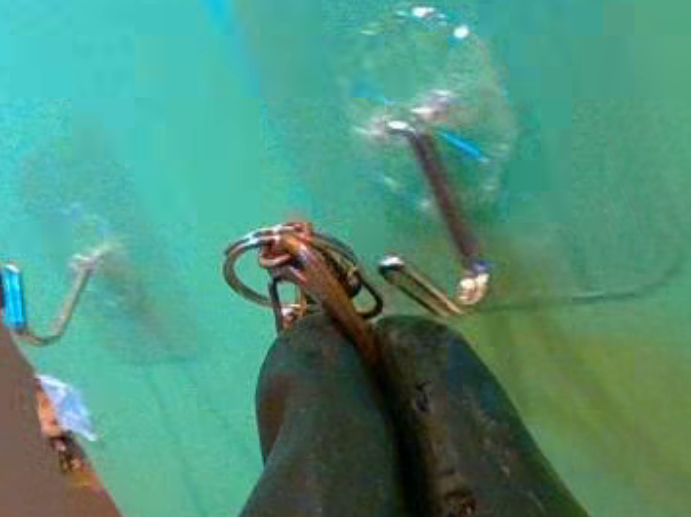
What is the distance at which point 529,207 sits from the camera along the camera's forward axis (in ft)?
0.332

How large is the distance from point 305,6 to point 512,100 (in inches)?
1.31

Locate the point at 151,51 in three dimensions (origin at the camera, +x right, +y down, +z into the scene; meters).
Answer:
(-0.034, -0.036, 0.140)

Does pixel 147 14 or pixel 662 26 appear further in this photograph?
pixel 147 14

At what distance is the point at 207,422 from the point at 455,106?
0.122 meters

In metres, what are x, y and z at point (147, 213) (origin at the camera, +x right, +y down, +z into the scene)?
(-0.043, -0.010, 0.168)

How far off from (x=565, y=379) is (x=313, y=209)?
47 mm

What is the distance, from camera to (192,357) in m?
0.184

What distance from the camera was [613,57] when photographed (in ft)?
0.287

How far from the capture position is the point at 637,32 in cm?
8.5

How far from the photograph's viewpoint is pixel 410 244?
0.379 feet

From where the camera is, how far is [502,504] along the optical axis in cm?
6.4

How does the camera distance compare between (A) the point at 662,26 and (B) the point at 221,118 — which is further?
(B) the point at 221,118

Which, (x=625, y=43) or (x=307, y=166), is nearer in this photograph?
(x=625, y=43)

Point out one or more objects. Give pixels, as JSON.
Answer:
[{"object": "clear hook", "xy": [447, 199]}, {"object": "key ring", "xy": [270, 258]}]

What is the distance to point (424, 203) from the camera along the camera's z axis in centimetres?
11.1

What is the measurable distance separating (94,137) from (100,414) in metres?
0.111

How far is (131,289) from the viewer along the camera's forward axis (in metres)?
0.189
